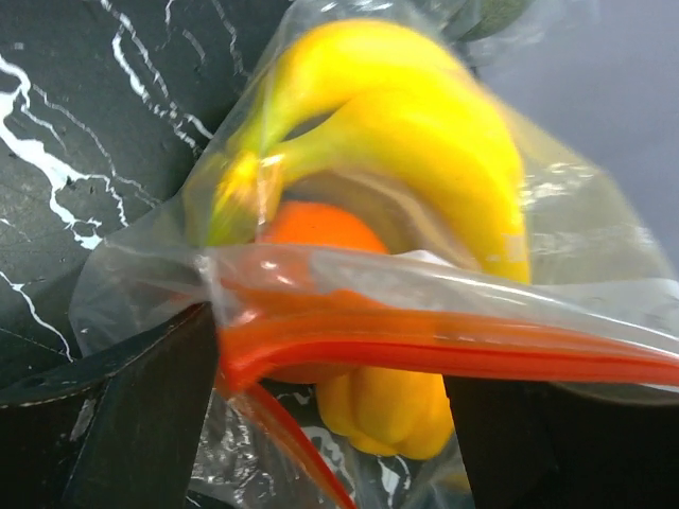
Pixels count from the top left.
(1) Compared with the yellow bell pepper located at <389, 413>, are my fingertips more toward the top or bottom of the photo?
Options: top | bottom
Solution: top
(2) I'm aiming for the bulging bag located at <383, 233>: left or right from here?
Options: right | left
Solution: right
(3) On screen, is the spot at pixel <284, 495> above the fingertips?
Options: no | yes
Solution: no
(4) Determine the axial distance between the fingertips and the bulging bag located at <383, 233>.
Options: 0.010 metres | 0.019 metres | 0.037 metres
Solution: 0.037 metres
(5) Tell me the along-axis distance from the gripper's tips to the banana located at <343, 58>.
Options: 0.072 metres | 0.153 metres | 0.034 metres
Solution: 0.072 metres
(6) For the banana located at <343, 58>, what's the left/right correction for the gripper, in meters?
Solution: right by 0.005 metres
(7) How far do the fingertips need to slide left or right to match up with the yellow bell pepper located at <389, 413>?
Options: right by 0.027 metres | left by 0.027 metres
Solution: right by 0.027 metres
